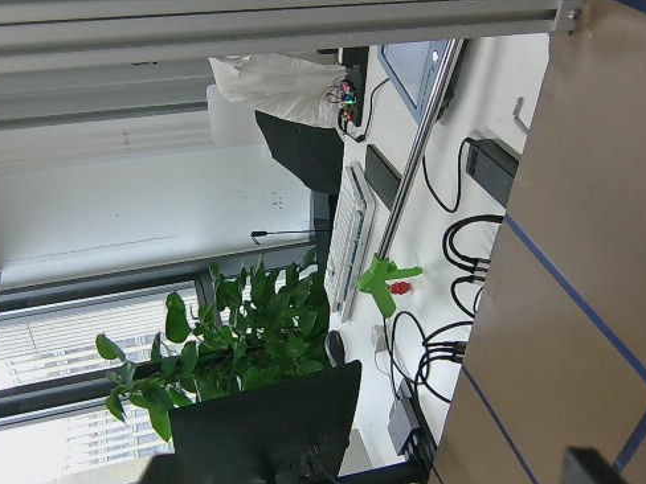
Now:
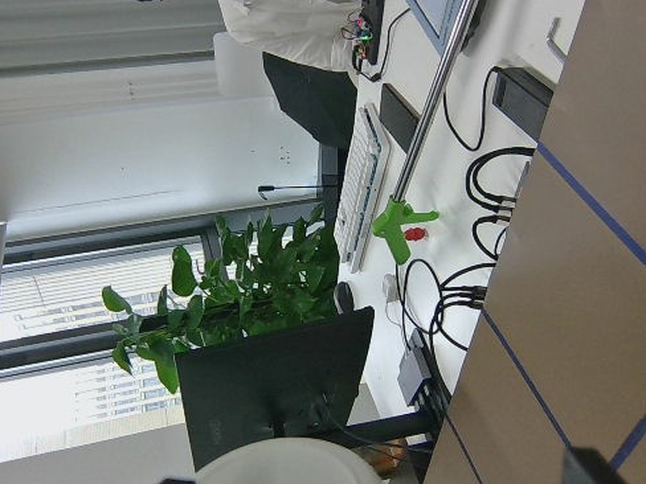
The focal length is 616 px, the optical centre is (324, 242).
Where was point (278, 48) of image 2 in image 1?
[268, 106]
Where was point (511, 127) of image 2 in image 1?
[483, 194]
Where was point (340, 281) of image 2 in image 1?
[331, 329]
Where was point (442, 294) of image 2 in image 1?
[427, 348]
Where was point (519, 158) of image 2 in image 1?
[491, 224]
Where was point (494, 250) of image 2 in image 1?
[472, 307]
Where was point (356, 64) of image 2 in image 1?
[342, 125]
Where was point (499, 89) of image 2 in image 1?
[471, 159]
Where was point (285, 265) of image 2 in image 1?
[278, 310]
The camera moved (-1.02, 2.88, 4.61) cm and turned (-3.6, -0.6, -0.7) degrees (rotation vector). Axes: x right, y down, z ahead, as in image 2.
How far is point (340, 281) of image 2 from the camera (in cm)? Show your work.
In image 1: (331, 329)
Lens distortion: small
Without the rotation = (331, 329) rotated by (3.6, 0.6, 0.7) degrees = (337, 290)
Disparity in y = 290 - 281 = 9 px, too small to triangulate
Depth ≈ 167.1 cm
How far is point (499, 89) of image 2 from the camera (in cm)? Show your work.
In image 1: (471, 159)
Lens distortion: small
Without the rotation = (471, 159) rotated by (3.6, 0.6, 0.7) degrees = (481, 121)
Disparity in y = 121 - 89 = 32 px
Pixels from centre = 121 - 242 = -121 px
Depth = (focal length * move down - pixels from centre * move ahead) / disparity = (616 * 2.88 - (-121) * 4.61) / 32 = (1774.08 - (-557.81)) / 32 = 2331.89 / 32 = 72.9 cm
